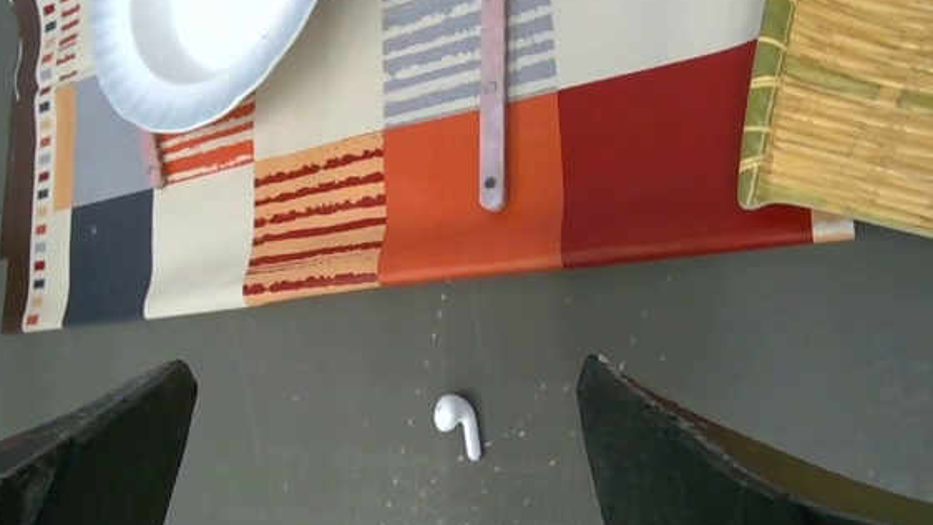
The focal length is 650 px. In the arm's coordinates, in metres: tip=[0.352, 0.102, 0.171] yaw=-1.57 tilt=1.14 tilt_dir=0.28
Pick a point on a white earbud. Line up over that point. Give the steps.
White earbud: pixel (455, 412)
Going straight down, the gripper lands at: (574, 391)
Offset right in the image ≈ -0.053 m
Offset up in the image ≈ -0.009 m
Image right, in the arm's axes = (cos(yaw), sin(yaw)) = (cos(-1.57), sin(-1.57)) = (0.001, -1.000)
Image up, in the arm's axes = (-sin(yaw), cos(yaw)) = (1.000, 0.001)
Move = offset right * image right + offset up * image up = -0.053 * (0.001, -1.000) + (-0.009) * (1.000, 0.001) = (-0.009, 0.053) m
New position = tip + move = (0.352, 0.102) + (-0.009, 0.053) = (0.343, 0.155) m
Distance to move = sqrt((-0.009)^2 + 0.053^2) = 0.054 m
Lined up before moving (within 0.02 m)? 0.054 >= 0.02, so no
